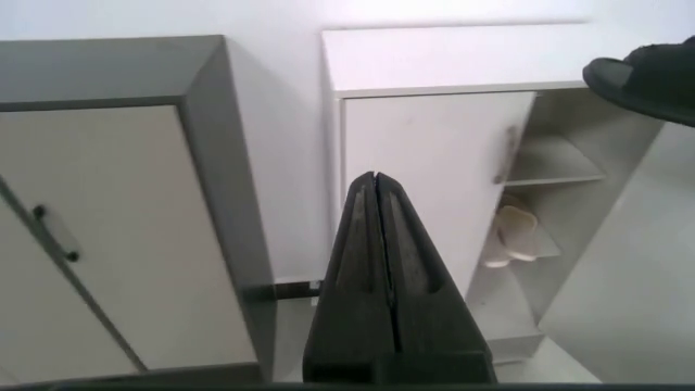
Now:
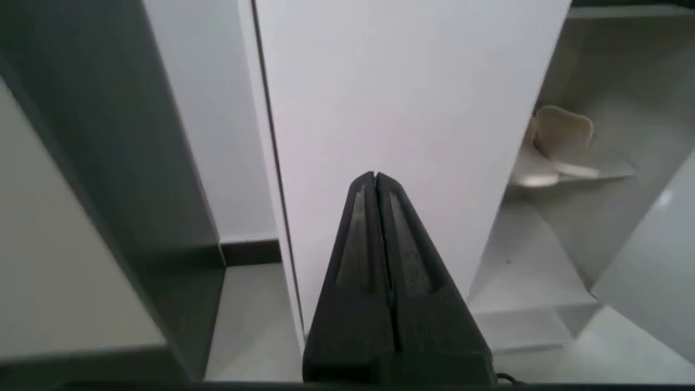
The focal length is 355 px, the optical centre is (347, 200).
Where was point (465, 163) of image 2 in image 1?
[449, 263]
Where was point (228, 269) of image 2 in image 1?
[279, 302]
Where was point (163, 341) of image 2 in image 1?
[255, 358]
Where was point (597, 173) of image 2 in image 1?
[534, 258]
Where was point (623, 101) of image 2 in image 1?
[555, 207]
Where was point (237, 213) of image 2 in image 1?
[289, 263]
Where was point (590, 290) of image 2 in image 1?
[537, 326]
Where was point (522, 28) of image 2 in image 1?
[477, 207]
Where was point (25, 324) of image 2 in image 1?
[176, 349]
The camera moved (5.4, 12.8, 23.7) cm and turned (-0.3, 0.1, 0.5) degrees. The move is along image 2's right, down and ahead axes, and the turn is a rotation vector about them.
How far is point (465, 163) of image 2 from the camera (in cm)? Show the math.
Match in image 1: (449, 263)
Lens distortion: small
Without the rotation = (449, 263) rotated by (0.3, -0.1, -0.5) degrees = (449, 260)
Shift in y = 260 - 163 = 97 px
Pixels from centre = 260 - 200 = 60 px
Depth = (focal length * move down - pixels from centre * move ahead) / shift = (355 * 12.8 - 60 * 23.7) / 97 = (4544 - 1422) / 97 = 3122 / 97 = 32.2 cm
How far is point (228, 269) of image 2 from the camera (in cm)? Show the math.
Match in image 1: (279, 302)
Lens distortion: small
Without the rotation = (279, 302) rotated by (0.3, -0.1, -0.5) degrees = (279, 301)
Shift in x = 279 - 228 = 51 px
Pixels from centre = 279 - 347 = -68 px
Depth = (focal length * move right - pixels from centre * move ahead) / shift = (355 * 5.4 - (-68) * 23.7) / 51 = (1917 - (-1611.6)) / 51 = 3528.6 / 51 = 69.2 cm
